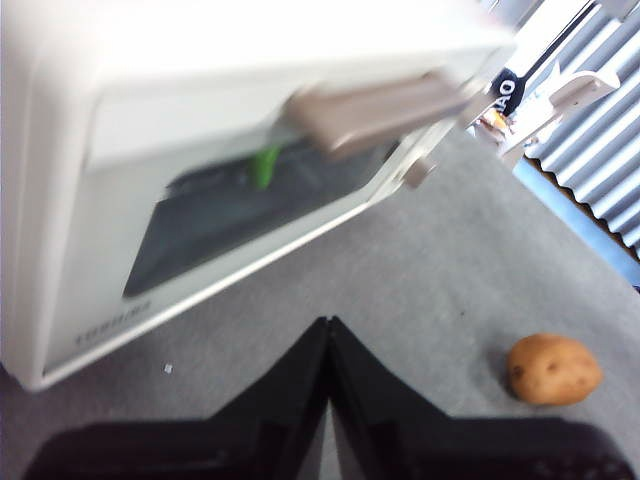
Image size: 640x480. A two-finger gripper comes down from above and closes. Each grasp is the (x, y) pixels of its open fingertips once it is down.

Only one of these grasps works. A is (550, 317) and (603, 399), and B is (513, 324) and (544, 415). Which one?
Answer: B

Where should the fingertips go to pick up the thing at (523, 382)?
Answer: [[532, 330], [568, 420]]

